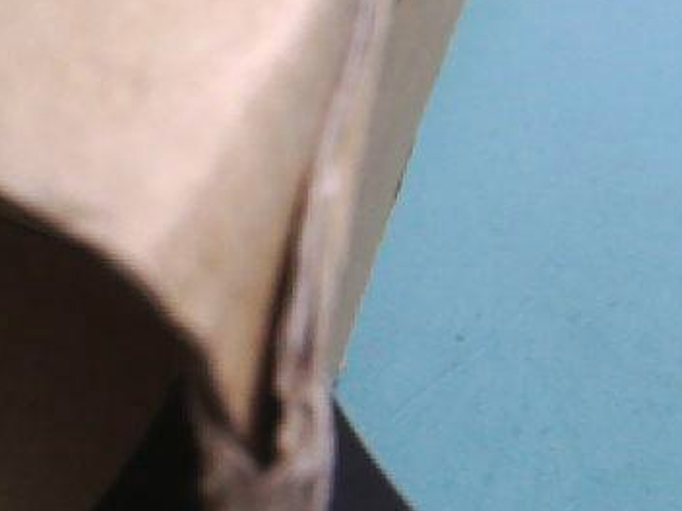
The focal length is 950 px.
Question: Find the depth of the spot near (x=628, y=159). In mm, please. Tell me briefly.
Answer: About 317mm from the camera.

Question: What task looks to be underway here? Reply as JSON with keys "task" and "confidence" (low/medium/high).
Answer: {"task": "unclear, maybe handling or inspecting a cardboard box up close", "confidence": "low"}

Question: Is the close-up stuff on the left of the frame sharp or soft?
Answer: soft, blurry

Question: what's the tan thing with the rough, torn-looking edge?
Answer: looks like a piece of cardboard, maybe a box

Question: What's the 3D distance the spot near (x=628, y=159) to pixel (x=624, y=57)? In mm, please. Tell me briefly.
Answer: Just about 46mm.

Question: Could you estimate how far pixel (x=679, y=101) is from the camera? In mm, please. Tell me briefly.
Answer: About 334mm.

